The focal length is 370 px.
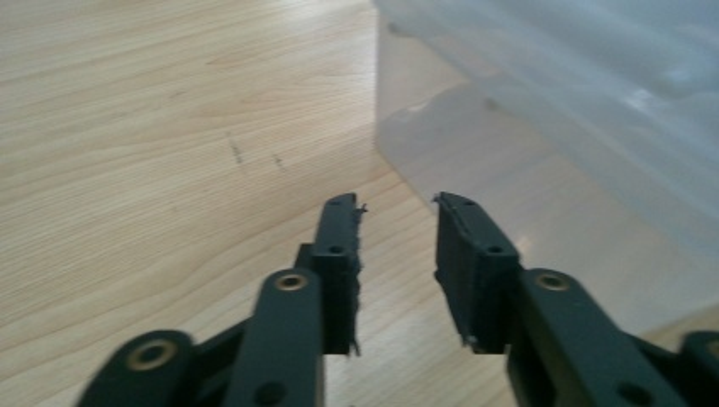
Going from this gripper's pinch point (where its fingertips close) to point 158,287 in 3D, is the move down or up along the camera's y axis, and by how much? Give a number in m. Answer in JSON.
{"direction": "down", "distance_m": 0.045}

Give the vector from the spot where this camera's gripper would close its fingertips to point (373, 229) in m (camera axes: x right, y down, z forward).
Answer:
(-0.001, 0.008, 0.106)

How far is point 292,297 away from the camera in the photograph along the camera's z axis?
0.228 ft

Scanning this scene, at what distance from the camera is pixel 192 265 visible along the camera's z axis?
240 millimetres

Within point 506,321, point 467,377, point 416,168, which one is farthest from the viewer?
point 416,168

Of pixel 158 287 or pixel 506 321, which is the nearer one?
pixel 506 321

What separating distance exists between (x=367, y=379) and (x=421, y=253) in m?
0.070

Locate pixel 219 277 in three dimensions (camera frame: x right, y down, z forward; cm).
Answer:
(-8.8, 4.6, 23.2)

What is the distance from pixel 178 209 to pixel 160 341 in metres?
0.232

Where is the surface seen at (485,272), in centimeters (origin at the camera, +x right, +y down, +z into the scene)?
(2.5, 1.4, 7.4)

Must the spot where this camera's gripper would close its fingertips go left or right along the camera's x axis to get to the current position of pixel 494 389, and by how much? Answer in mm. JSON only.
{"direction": "right", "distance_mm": 50}

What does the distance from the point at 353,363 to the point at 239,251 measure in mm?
106

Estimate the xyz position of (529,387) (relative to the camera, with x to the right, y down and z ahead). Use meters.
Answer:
(0.031, 0.034, 0.067)

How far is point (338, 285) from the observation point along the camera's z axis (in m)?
0.081

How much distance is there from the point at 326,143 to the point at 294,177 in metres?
0.034

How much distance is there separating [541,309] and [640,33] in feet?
0.762

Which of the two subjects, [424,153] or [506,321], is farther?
[424,153]

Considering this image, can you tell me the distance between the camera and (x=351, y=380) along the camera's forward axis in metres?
0.182

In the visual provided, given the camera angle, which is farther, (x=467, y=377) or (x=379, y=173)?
(x=379, y=173)

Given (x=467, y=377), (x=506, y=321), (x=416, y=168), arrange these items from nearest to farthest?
(x=506, y=321), (x=467, y=377), (x=416, y=168)

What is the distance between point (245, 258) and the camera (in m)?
0.238

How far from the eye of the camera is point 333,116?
0.280 m

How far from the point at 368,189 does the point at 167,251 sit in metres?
0.143

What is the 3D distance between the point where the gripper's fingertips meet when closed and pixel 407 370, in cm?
9.7

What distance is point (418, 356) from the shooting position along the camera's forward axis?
0.177m

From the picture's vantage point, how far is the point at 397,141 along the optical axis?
0.233 meters

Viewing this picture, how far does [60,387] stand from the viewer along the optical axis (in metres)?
0.198
